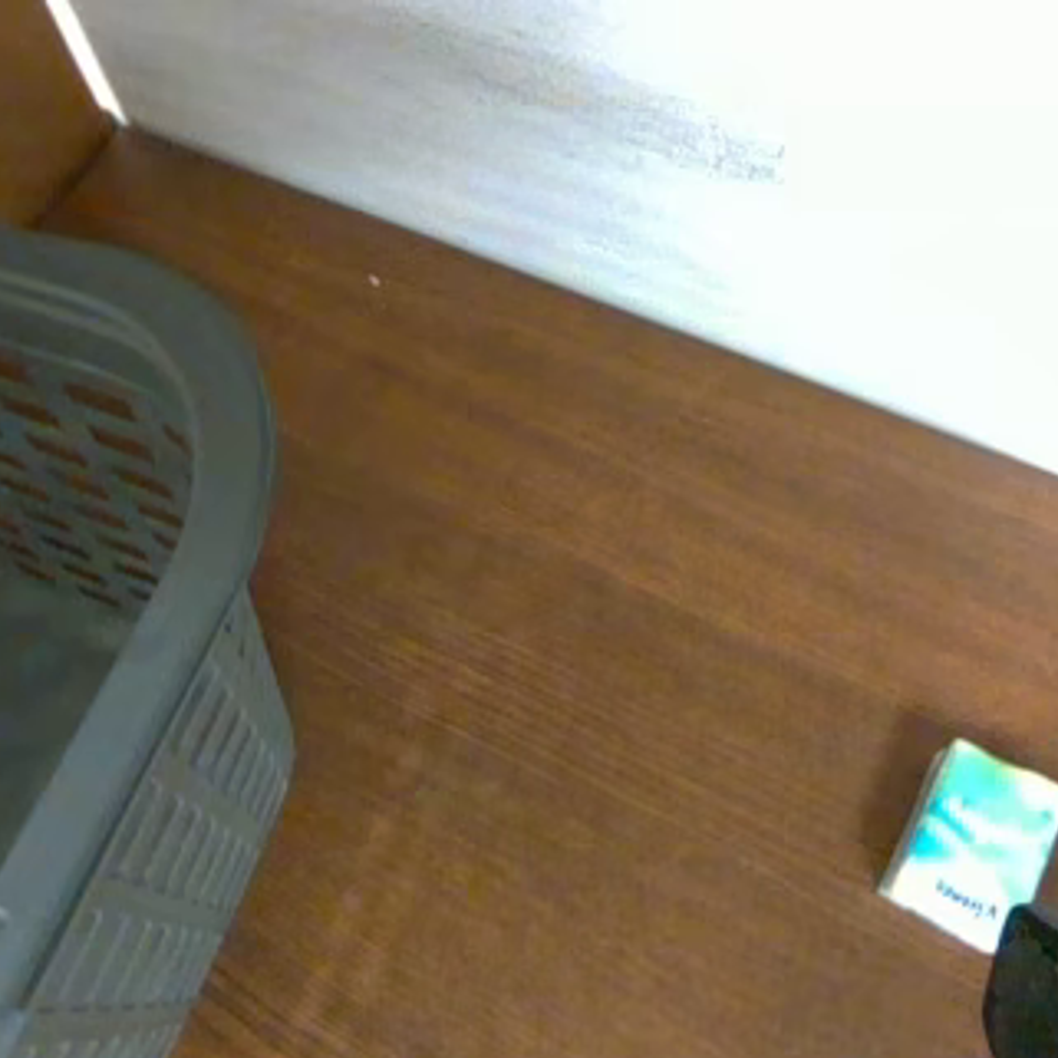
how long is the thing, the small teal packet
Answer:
7.8 cm.
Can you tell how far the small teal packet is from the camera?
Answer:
45.6 cm.
